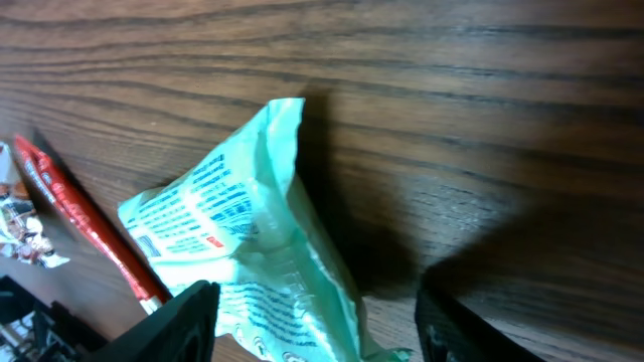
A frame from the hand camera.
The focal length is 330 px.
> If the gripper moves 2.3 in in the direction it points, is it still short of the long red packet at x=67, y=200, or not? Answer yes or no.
Yes
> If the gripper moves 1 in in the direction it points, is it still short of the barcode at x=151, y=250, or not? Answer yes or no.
Yes
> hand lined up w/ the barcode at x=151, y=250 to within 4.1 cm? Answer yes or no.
No
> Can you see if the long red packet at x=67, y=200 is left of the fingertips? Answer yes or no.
Yes
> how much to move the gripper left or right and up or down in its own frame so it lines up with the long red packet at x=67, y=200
Left by 6.0 in, down by 0.8 in
